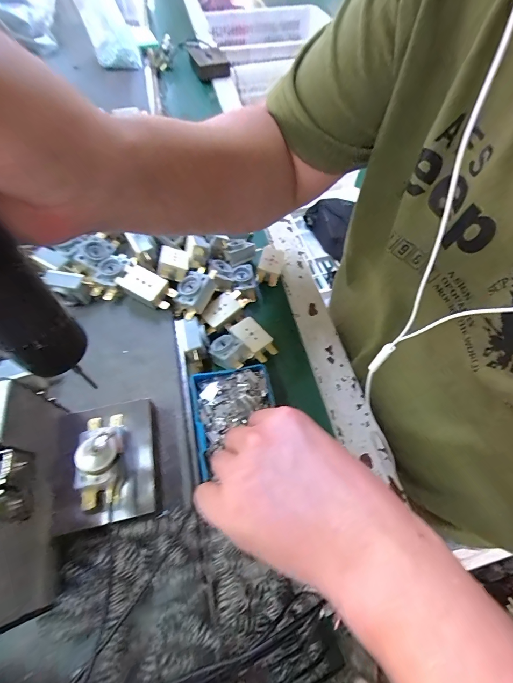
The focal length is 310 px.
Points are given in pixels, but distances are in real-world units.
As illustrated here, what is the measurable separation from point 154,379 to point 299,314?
0.567ft

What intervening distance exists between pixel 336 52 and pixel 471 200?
135 mm

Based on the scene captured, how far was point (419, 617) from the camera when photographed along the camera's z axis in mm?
117

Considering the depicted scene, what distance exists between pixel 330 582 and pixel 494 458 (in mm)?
170

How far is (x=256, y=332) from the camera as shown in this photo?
0.315m

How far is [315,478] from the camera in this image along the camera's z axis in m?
0.156

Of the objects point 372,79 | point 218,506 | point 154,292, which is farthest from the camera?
point 154,292

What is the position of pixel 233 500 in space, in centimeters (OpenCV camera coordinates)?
(-1.2, 8.1, 15.9)

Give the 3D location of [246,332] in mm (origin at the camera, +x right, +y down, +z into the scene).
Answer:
(-10, -10, 315)

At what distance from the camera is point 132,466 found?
219mm

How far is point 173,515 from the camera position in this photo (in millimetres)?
220

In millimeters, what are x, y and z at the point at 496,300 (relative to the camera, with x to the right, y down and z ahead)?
(151, -26, 196)

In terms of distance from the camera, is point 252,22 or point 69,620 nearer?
point 69,620

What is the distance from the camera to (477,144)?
185 millimetres

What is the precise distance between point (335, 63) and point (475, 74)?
91mm

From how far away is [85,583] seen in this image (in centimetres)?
19.7

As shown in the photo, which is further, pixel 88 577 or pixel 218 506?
pixel 88 577

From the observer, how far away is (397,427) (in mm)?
297

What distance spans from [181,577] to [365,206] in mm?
325

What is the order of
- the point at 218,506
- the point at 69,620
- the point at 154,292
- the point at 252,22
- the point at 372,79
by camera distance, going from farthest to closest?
1. the point at 252,22
2. the point at 154,292
3. the point at 372,79
4. the point at 69,620
5. the point at 218,506

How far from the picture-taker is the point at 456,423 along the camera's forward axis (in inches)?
9.98

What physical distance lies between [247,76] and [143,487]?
1265 millimetres

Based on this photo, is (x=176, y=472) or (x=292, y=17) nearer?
(x=176, y=472)
